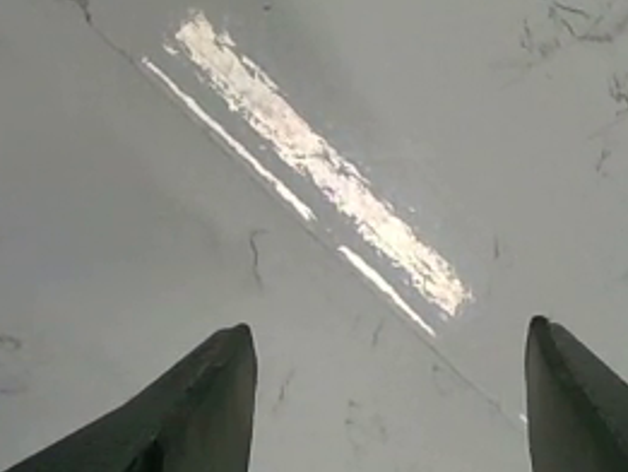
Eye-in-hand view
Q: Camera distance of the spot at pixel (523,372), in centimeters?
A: 24.0
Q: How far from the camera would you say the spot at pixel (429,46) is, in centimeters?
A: 21.2
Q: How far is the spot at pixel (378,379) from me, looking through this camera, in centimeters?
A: 22.3
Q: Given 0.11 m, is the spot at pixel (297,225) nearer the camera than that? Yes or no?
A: no
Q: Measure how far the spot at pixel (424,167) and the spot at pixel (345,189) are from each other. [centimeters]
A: 2.0
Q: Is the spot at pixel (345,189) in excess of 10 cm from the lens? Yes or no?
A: yes
